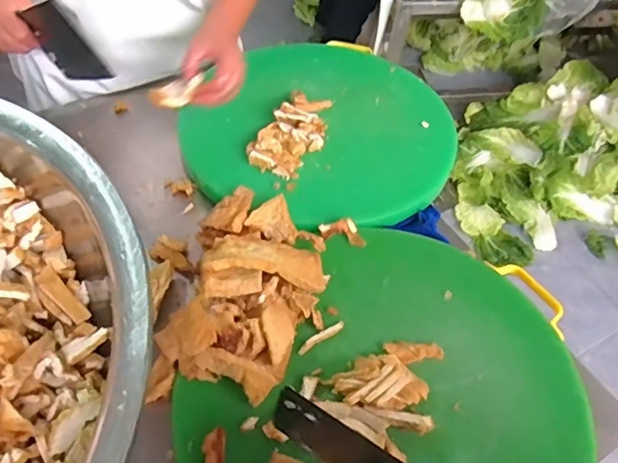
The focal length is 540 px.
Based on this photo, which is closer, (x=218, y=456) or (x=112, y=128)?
(x=218, y=456)

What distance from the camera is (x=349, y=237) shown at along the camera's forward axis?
66.6 centimetres

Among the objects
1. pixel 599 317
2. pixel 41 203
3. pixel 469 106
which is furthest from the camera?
pixel 469 106

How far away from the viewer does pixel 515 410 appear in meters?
0.54

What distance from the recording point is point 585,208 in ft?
6.31

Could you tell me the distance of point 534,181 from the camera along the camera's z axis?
74.21 inches

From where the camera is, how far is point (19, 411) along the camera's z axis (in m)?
0.45

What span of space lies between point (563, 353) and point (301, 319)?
0.941 feet

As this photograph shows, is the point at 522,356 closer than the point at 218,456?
No

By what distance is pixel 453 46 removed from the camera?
2.61 m

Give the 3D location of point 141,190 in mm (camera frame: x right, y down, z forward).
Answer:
(-231, -57, 743)

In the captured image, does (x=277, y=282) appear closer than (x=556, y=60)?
Yes

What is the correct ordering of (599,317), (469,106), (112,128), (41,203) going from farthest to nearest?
(469,106)
(599,317)
(112,128)
(41,203)

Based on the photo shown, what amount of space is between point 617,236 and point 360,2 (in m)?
1.22

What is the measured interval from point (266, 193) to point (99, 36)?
35.0 centimetres

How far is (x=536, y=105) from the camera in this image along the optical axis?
2.01m

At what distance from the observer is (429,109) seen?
2.735 ft

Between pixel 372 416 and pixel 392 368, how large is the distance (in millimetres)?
56

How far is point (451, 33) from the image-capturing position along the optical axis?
2580 millimetres

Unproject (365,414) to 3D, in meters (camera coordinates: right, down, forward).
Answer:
(0.054, 0.175, 0.514)

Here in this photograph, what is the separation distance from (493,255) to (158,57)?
130.3 centimetres

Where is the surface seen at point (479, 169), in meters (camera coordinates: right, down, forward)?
(0.632, -0.229, 1.993)

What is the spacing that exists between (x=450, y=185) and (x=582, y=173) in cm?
50.7
